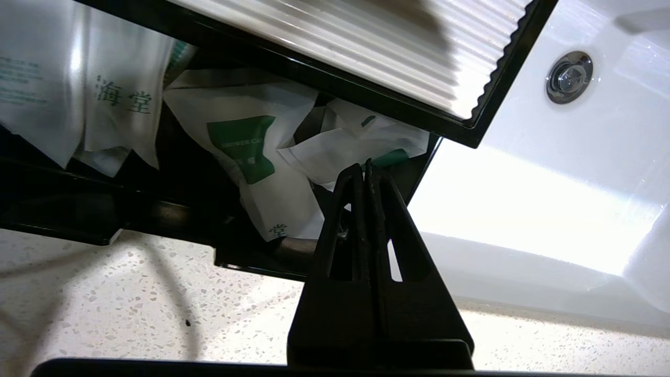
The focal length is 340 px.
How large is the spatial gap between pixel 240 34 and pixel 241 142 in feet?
0.152

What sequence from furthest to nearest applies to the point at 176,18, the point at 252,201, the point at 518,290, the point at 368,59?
the point at 518,290
the point at 252,201
the point at 368,59
the point at 176,18

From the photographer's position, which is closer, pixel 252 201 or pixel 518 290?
pixel 252 201

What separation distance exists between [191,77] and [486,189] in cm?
39.6

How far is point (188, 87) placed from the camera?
5.66 inches

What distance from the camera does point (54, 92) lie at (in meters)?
0.132

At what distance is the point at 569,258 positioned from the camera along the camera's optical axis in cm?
48.9

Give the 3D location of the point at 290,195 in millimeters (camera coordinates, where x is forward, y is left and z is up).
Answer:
(164, 21, -1)

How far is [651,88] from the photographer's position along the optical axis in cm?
43.5

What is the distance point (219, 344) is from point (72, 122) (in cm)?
19.0

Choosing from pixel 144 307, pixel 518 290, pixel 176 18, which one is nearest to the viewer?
pixel 176 18

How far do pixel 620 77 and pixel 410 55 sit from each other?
449 millimetres

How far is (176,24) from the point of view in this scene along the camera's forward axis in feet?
0.351

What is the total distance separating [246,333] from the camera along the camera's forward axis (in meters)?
0.261

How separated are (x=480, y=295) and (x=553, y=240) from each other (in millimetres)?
228

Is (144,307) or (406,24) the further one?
(144,307)

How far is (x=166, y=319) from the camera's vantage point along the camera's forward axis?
238mm

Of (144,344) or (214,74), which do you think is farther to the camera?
(144,344)

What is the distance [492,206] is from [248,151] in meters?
0.390

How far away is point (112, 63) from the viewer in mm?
130

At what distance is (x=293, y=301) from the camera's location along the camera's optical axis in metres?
0.258

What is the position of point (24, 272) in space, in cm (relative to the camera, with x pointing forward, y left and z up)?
(19.9, 18.3, -4.6)

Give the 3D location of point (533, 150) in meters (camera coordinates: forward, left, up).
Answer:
(0.446, -0.262, 0.058)
